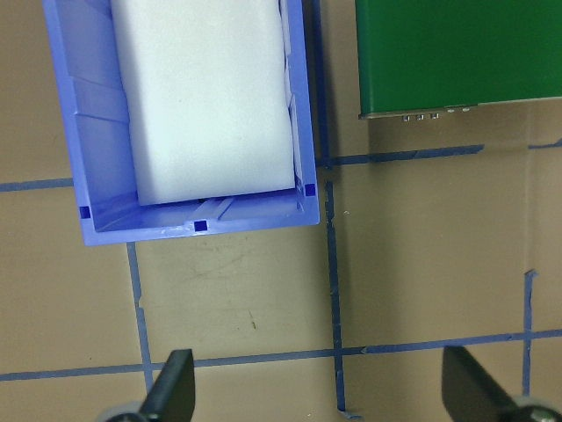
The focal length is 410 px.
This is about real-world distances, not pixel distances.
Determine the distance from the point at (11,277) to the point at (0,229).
0.06 m.

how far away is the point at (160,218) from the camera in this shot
0.39 m.

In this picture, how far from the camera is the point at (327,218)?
0.48 m.

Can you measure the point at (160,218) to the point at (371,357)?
0.31 m.

